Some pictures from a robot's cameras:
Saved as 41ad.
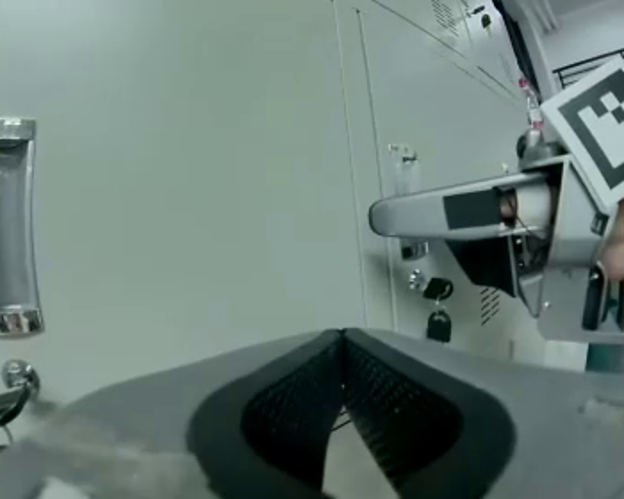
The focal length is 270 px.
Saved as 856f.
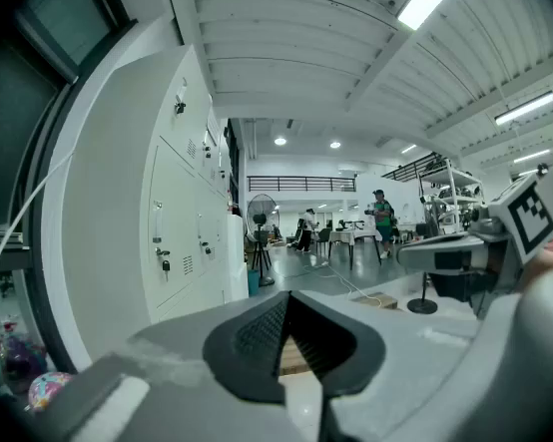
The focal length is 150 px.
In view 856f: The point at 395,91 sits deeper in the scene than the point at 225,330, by 125 centimetres.
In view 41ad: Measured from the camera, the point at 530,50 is 326 centimetres away.
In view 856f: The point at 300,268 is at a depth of 303 centimetres.
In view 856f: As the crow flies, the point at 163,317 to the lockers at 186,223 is 32 centimetres.
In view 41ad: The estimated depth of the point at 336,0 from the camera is 18 centimetres.
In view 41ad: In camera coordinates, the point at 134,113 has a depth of 12 centimetres.
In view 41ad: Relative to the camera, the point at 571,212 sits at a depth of 10 centimetres.
